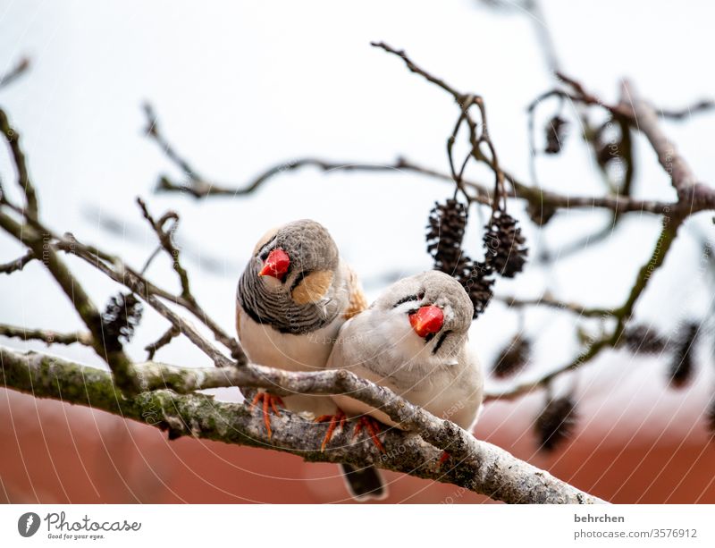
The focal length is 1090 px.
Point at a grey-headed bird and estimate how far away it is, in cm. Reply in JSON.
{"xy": [295, 307], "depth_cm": 41.7}
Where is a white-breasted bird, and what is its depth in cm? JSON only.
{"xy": [412, 357], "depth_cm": 41.0}
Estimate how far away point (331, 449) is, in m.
0.422
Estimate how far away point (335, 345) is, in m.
0.425
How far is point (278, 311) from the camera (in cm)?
41.9
